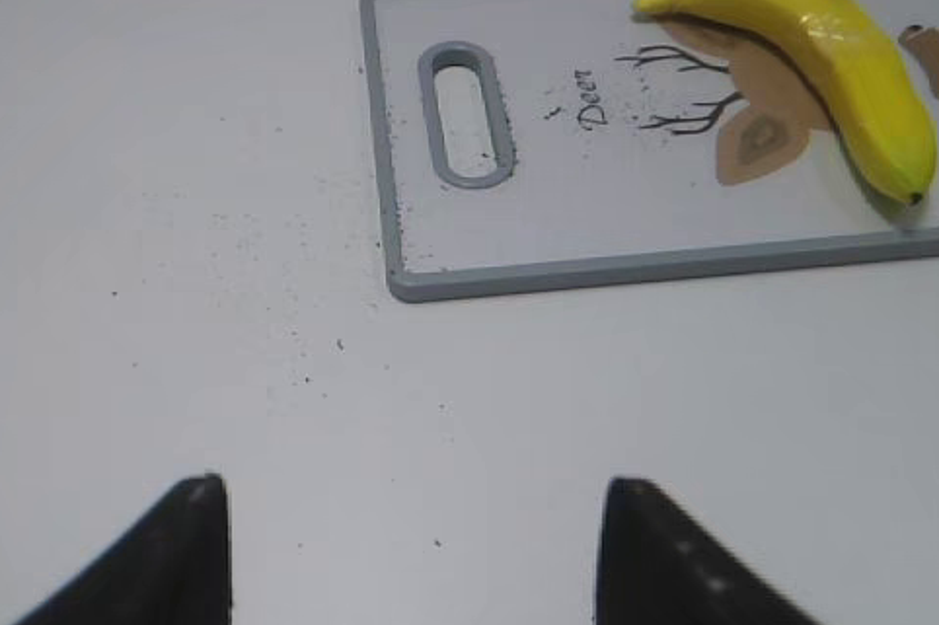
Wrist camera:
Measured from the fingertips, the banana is 42.5 cm away.
